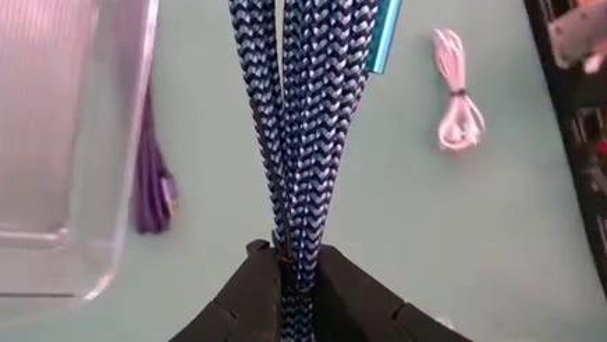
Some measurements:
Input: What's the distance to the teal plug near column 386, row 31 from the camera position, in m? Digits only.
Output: 0.091
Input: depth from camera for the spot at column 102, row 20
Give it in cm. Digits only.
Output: 29.4
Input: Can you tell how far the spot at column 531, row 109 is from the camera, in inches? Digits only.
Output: 21.4
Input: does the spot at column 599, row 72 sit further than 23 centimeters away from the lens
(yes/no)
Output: Yes
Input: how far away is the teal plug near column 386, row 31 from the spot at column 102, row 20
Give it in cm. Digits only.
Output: 26.4
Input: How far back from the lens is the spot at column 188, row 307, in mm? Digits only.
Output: 328
